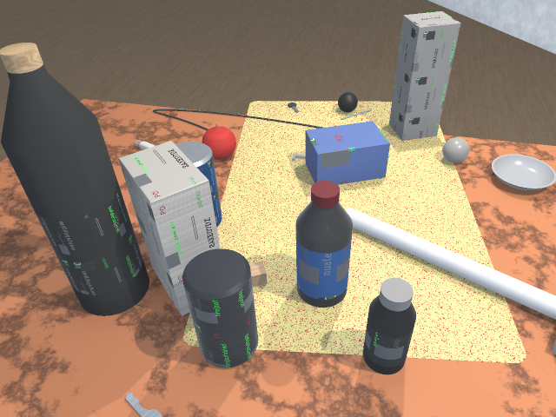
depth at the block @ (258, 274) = 56.6 cm.
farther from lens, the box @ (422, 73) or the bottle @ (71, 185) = The box.
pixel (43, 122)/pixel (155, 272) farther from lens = Pixel (155, 272).
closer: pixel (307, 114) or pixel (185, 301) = Pixel (185, 301).
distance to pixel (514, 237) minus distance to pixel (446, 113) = -175.3 cm.
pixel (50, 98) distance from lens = 40.3 cm.
